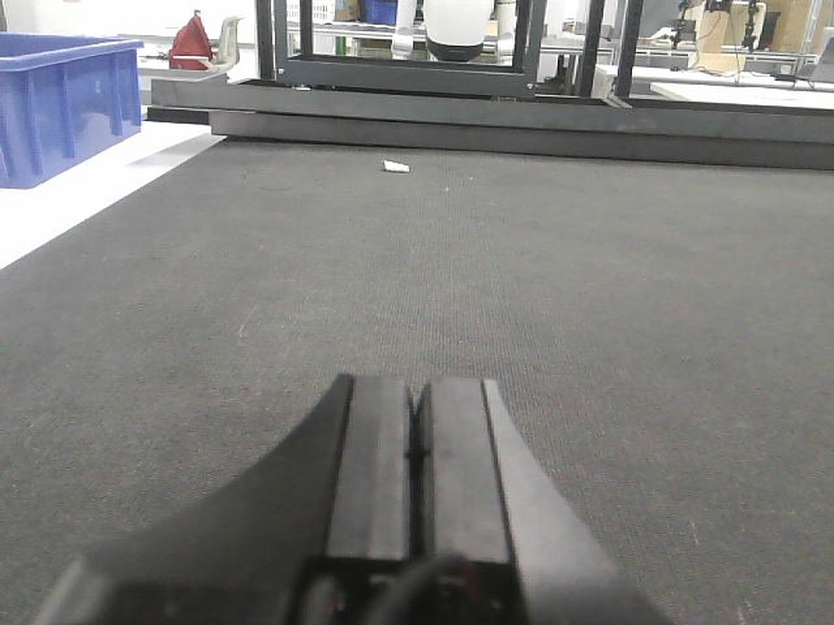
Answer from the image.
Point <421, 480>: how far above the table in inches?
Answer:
5.9 inches
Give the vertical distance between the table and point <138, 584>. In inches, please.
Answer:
6.3 inches
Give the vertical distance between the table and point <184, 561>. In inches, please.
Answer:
6.2 inches
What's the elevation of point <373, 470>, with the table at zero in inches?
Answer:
5.9 inches
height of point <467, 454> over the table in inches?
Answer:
5.8 inches
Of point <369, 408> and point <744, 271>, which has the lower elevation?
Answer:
point <744, 271>
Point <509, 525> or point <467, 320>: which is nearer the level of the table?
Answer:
point <467, 320>
